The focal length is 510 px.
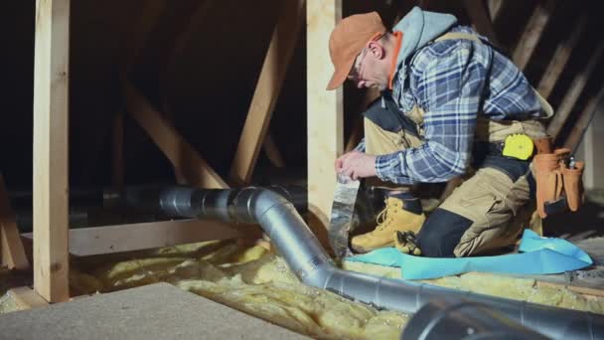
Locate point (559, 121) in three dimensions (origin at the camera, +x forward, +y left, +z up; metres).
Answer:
(4.07, -2.06, 0.38)

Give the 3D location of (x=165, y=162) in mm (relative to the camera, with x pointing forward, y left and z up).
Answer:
(3904, 1047, 57)

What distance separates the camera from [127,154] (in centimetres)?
355

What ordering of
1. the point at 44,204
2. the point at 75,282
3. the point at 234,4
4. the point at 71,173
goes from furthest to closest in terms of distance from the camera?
the point at 71,173
the point at 234,4
the point at 75,282
the point at 44,204

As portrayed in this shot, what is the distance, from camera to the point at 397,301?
1.39 meters

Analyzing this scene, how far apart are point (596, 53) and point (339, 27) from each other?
3.21m

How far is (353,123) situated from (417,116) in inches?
87.1

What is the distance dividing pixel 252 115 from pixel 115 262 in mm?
853

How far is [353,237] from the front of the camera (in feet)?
6.88

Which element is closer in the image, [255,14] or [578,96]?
[255,14]

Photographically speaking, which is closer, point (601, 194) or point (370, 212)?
point (370, 212)

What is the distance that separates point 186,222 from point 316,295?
2.33 feet

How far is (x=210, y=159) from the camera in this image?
4.11 meters

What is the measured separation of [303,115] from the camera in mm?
4137

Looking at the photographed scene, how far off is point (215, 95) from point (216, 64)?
38cm

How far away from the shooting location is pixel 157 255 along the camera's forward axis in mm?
2141

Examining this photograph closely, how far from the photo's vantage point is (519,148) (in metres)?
1.74

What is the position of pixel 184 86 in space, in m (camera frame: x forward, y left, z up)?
(3.34, 0.77, 0.54)

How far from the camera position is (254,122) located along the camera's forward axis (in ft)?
7.55

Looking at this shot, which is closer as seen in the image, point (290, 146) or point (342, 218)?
point (342, 218)

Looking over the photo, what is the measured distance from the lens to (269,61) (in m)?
2.22

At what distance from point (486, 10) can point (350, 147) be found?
3.96ft

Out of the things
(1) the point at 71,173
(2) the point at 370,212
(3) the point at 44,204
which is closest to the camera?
(3) the point at 44,204
